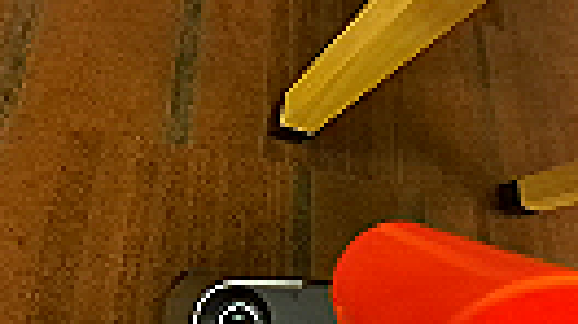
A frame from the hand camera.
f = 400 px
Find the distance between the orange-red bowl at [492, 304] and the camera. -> The camera sees the orange-red bowl at [492, 304] at a depth of 0.104 metres.
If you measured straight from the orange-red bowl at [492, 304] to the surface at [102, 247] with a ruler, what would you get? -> The real-world distance between the orange-red bowl at [492, 304] and the surface at [102, 247] is approximately 0.755 metres.
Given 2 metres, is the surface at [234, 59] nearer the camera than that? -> yes
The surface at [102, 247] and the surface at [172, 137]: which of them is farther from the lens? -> Of the pair the surface at [102, 247] and the surface at [172, 137], the one farther out is the surface at [172, 137].
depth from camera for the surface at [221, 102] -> The distance between the lens and the surface at [221, 102] is 0.916 metres.
